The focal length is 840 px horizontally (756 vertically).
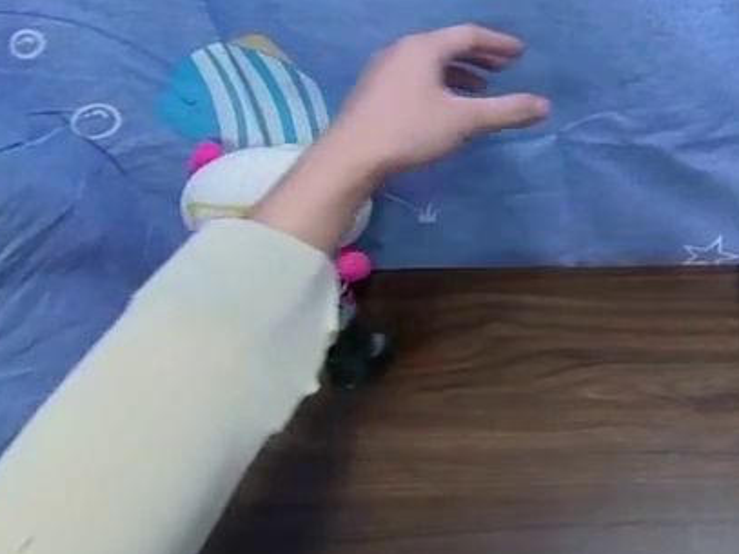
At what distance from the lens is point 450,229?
0.75 meters

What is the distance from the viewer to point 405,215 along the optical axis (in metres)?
0.74

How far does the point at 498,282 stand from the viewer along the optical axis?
78.4 cm

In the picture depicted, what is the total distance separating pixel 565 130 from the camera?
639 mm

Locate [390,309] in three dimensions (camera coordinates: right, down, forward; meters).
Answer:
(0.019, 0.031, 0.780)

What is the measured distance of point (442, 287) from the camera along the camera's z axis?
788 millimetres

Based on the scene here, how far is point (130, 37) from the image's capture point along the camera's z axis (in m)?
0.68

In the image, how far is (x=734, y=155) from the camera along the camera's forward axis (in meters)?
0.63

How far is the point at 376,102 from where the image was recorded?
469 mm

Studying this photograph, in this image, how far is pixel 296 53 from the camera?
0.64 metres
